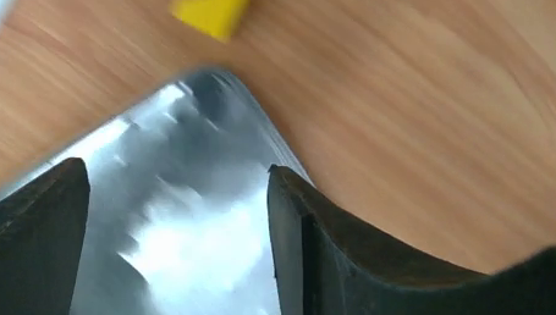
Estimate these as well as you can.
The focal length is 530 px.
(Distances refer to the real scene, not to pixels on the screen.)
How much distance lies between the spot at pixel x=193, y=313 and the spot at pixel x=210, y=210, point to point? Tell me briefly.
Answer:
6.3 cm
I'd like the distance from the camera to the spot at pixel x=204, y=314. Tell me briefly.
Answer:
30.1 cm or so.
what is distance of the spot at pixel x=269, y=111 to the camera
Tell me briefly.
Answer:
It's roughly 26.6 cm from the lens.
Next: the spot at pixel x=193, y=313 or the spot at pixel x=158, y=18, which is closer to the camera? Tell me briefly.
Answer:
Closer: the spot at pixel x=158, y=18
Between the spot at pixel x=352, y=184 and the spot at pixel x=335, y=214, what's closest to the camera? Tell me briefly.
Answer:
The spot at pixel x=335, y=214, it seems.
